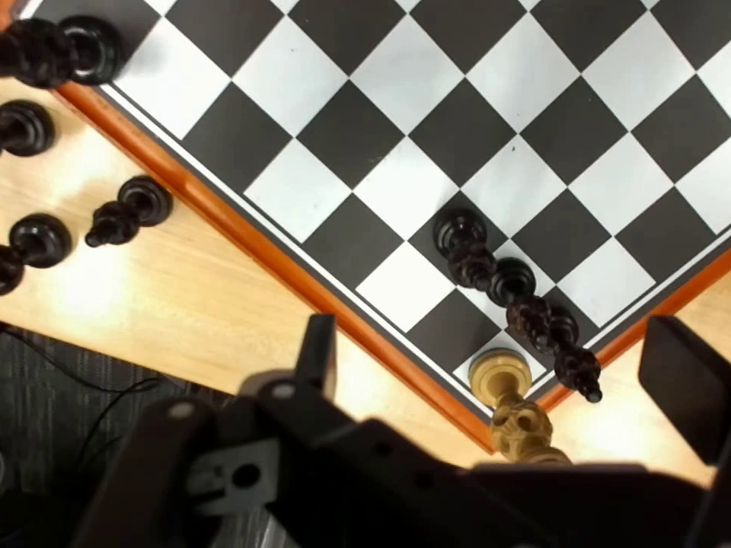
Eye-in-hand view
<question>Distance of the spot at 719,325 from the lens?</question>
<answer>approx. 33.5 cm</answer>
<question>Can you tell how far the spot at 36,262 is from the camera?</question>
<answer>approx. 31.1 cm</answer>
<question>Q: distance between the spot at 719,325 and the spot at 155,418?</question>
<answer>approx. 34.5 cm</answer>
<question>How much depth separates the spot at 155,418 from the spot at 595,28?</question>
<answer>approx. 15.2 cm</answer>
<question>Depth estimate for the spot at 81,201, please.</question>
<answer>approx. 31.3 cm</answer>
<question>Depth of the spot at 13,211 from the viewer?</question>
<answer>approx. 31.8 cm</answer>
<question>Along the viewing direction, how far away is the spot at 700,47?</question>
<answer>approx. 25.9 cm</answer>
<question>How much is the distance from the spot at 81,201 to the spot at 700,47?</question>
<answer>approx. 32.6 cm</answer>
